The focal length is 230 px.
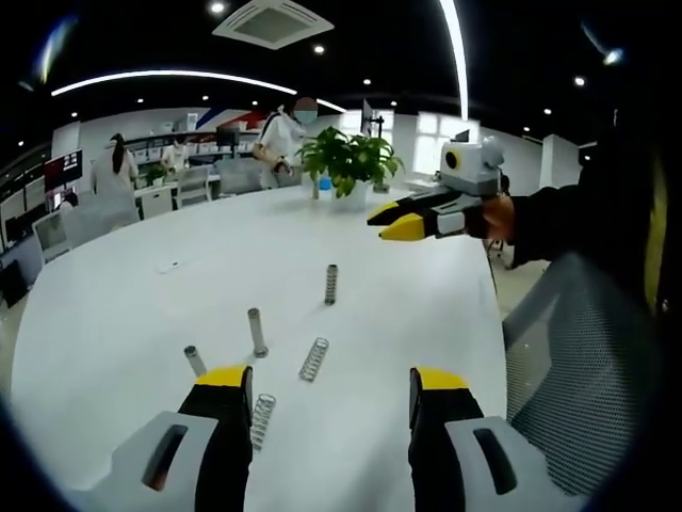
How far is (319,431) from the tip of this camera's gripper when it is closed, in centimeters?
8.8

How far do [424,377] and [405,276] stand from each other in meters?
0.330

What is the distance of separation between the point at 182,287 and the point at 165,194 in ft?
8.543

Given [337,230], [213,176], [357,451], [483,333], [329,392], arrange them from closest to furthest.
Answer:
1. [357,451]
2. [329,392]
3. [483,333]
4. [337,230]
5. [213,176]

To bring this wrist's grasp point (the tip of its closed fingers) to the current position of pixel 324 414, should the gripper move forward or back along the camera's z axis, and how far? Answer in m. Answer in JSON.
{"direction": "forward", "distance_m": 0.051}

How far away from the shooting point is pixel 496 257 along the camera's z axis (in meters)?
2.886

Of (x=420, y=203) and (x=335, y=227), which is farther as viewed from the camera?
(x=335, y=227)

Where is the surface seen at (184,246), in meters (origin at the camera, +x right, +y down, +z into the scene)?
(-0.375, -0.046, 0.470)

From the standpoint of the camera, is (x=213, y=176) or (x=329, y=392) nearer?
(x=329, y=392)

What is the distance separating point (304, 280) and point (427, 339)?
216 mm

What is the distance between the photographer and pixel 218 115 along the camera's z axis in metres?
4.262

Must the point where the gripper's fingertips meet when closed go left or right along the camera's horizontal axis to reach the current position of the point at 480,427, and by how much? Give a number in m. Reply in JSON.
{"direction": "right", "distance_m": 0.045}

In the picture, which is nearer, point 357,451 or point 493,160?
point 357,451

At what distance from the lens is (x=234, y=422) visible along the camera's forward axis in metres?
0.061

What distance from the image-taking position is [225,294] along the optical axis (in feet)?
1.033

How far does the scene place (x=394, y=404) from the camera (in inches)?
6.95

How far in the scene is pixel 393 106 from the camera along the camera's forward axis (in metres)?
4.691

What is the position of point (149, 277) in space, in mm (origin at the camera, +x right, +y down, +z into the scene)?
(-361, 24, 328)

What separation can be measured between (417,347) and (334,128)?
857 millimetres

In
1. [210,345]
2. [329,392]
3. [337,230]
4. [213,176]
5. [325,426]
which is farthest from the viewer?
[213,176]

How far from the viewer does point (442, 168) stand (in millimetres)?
262

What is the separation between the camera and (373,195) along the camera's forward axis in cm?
131.6

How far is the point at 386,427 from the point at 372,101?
6.263 meters

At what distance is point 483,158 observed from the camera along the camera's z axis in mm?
202

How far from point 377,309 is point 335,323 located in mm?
69

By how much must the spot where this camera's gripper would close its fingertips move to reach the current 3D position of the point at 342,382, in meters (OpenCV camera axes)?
(0.003, 0.056, 0.084)

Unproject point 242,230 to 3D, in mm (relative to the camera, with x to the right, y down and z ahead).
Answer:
(-260, -96, 588)
